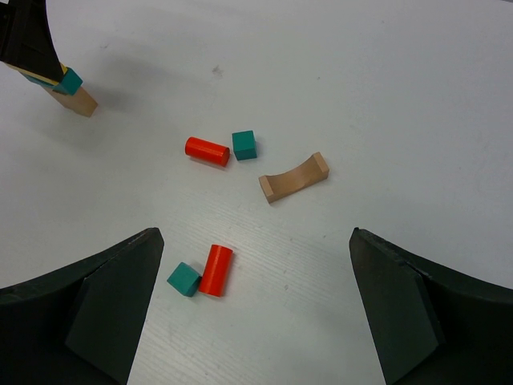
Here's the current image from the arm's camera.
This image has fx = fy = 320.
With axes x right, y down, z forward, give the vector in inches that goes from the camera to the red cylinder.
(-2.1, -1.9, 14.5)
